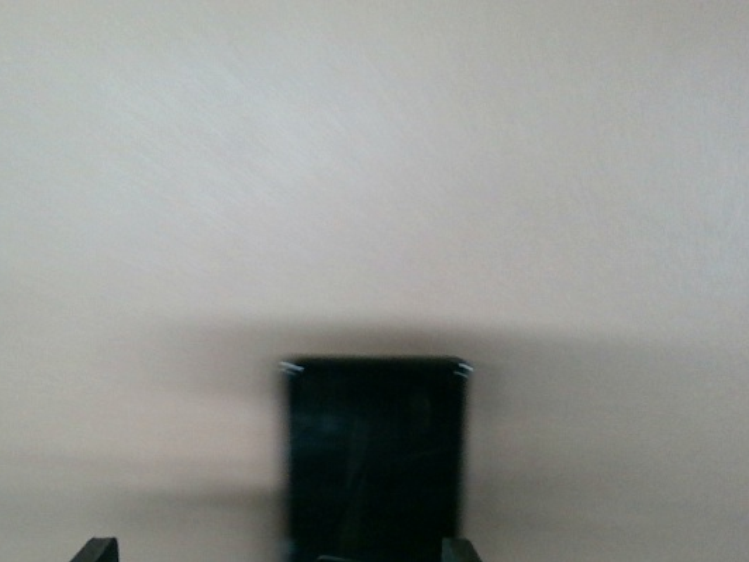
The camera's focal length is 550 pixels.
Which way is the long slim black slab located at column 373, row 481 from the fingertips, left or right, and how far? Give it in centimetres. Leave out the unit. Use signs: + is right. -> 3.1
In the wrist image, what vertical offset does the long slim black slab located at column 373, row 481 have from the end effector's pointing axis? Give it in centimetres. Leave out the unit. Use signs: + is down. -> -1.0
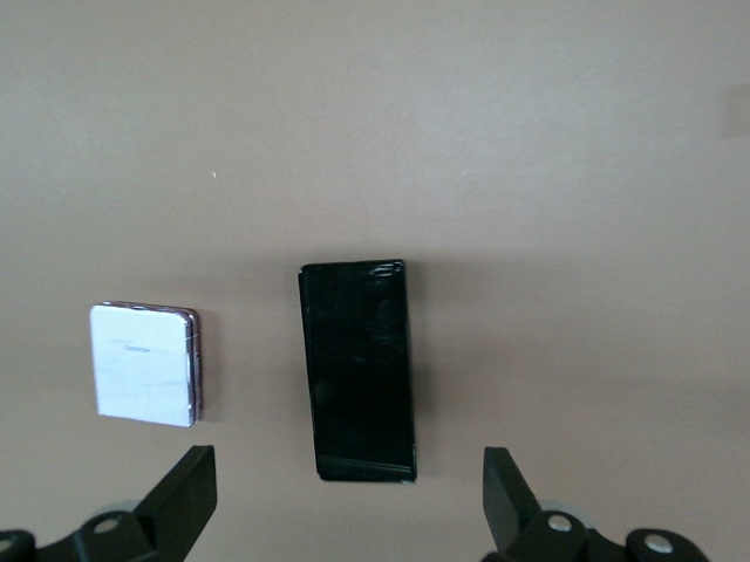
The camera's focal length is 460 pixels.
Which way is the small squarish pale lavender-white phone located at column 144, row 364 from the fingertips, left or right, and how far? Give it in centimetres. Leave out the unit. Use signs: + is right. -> -15.7
